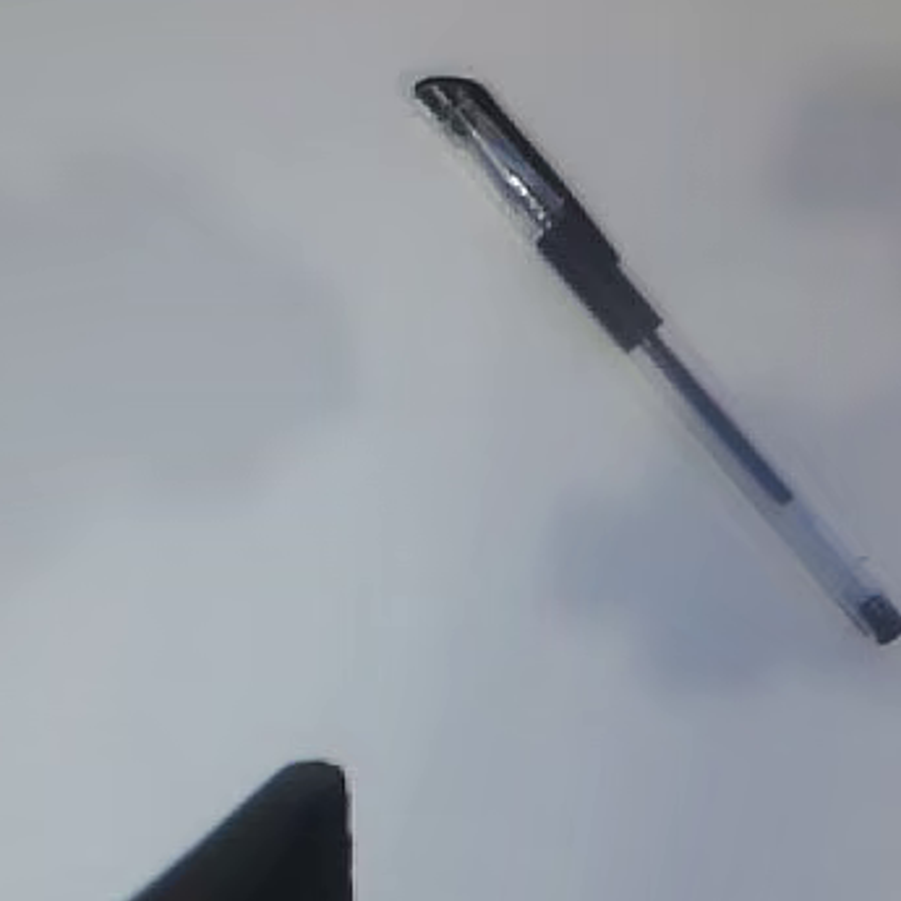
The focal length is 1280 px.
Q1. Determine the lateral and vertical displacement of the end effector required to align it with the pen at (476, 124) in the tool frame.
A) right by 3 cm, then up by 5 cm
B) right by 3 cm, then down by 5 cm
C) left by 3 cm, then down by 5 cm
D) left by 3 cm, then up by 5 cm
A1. D

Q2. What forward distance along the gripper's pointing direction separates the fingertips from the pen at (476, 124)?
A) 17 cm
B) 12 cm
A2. A

